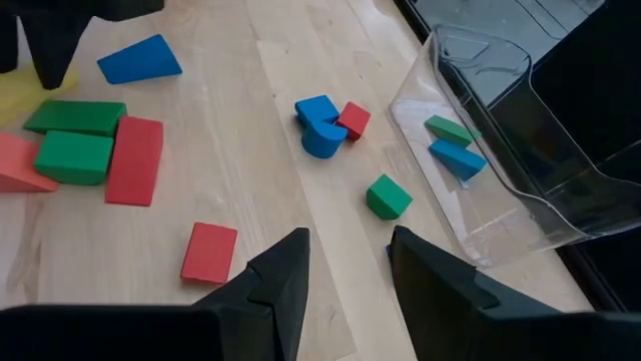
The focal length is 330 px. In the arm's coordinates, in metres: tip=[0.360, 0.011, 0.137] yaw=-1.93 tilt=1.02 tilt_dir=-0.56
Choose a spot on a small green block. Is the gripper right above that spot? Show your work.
Small green block: pixel (389, 196)
Where the gripper would land: (272, 330)
Offset right in the picture ≈ 0.095 m
Offset up in the picture ≈ 0.121 m
Picture right, in the arm's axes = (cos(yaw), sin(yaw)) = (cos(-1.93), sin(-1.93)) = (-0.352, -0.936)
Picture up, in the arm's axes = (-sin(yaw), cos(yaw)) = (0.936, -0.352)
Move = offset right × picture right + offset up × picture up = 0.095 × (-0.352, -0.936) + 0.121 × (0.936, -0.352) = (0.080, -0.132) m
New position = tip + move = (0.360, 0.011) + (0.080, -0.132) = (0.440, -0.121) m
Length of the move = √(0.080² + (-0.132)²) = 0.154 m
Lined up (within 0.02 m)? 0.154 ≥ 0.02, so no
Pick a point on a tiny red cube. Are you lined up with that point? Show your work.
Tiny red cube: pixel (353, 119)
Where the gripper would land: (272, 330)
Offset right in the picture ≈ 0.062 m
Offset up in the picture ≈ 0.207 m
Picture right, in the arm's axes = (cos(yaw), sin(yaw)) = (cos(-1.93), sin(-1.93)) = (-0.352, -0.936)
Picture up, in the arm's axes = (-sin(yaw), cos(yaw)) = (0.936, -0.352)
Move = offset right × picture right + offset up × picture up = 0.062 × (-0.352, -0.936) + 0.207 × (0.936, -0.352) = (0.172, -0.131) m
New position = tip + move = (0.360, 0.011) + (0.172, -0.131) = (0.532, -0.120) m
Length of the move = √(0.172² + (-0.131)²) = 0.216 m
Lined up (within 0.02 m)? 0.216 ≥ 0.02, so no
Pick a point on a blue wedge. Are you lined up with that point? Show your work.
Blue wedge: pixel (140, 58)
Where the gripper would land: (272, 330)
Offset right in the picture ≈ -0.146 m
Offset up in the picture ≈ 0.211 m
Picture right, in the arm's axes = (cos(yaw), sin(yaw)) = (cos(-1.93), sin(-1.93)) = (-0.352, -0.936)
Picture up, in the arm's axes = (-sin(yaw), cos(yaw)) = (0.936, -0.352)
Move = offset right × picture right + offset up × picture up = -0.146 × (-0.352, -0.936) + 0.211 × (0.936, -0.352) = (0.249, 0.062) m
New position = tip + move = (0.360, 0.011) + (0.249, 0.062) = (0.609, 0.073) m
Length of the move = √(0.249² + 0.062²) = 0.257 m
Lined up (within 0.02 m)? 0.257 ≥ 0.02, so no
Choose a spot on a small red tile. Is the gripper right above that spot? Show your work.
Small red tile: pixel (209, 250)
Where the gripper would land: (272, 330)
Offset right in the picture ≈ -0.051 m
Offset up in the picture ≈ 0.043 m
Picture right, in the arm's axes = (cos(yaw), sin(yaw)) = (cos(-1.93), sin(-1.93)) = (-0.352, -0.936)
Picture up, in the arm's axes = (-sin(yaw), cos(yaw)) = (0.936, -0.352)
Move = offset right × picture right + offset up × picture up = -0.051 × (-0.352, -0.936) + 0.043 × (0.936, -0.352) = (0.058, 0.033) m
New position = tip + move = (0.360, 0.011) + (0.058, 0.033) = (0.418, 0.044) m
Length of the move = √(0.058² + 0.033²) = 0.067 m
Lined up (within 0.02 m)? 0.067 ≥ 0.02, so no
